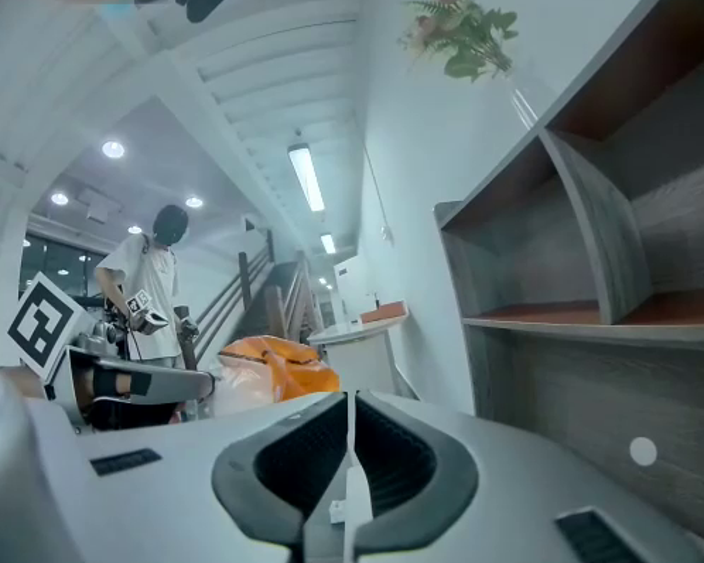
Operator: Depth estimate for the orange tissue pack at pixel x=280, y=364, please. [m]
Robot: 0.18 meters
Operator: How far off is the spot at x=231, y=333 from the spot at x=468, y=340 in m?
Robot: 3.88 meters
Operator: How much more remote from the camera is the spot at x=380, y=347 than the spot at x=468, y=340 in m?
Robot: 0.56 meters
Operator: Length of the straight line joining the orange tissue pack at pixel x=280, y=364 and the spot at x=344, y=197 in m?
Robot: 3.32 meters
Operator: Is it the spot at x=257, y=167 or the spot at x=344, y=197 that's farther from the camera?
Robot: The spot at x=344, y=197
